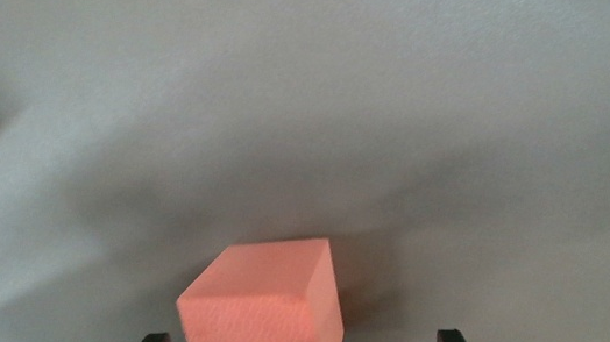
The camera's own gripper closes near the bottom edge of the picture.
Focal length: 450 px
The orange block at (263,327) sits 0.039 m from the gripper's fingertips.
